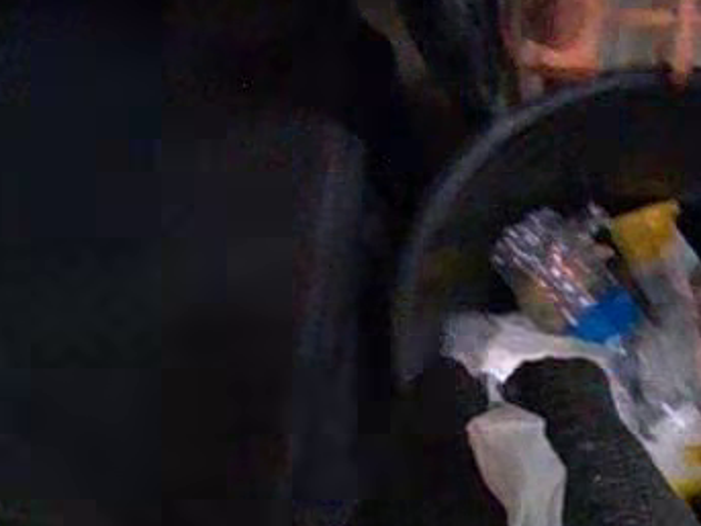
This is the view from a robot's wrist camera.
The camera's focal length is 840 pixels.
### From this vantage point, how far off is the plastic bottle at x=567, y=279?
Roughly 48.7 cm

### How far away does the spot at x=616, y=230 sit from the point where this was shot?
Roughly 50.9 cm

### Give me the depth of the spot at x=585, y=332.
Roughly 48.5 cm

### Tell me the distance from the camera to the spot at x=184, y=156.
Roughly 43.6 cm

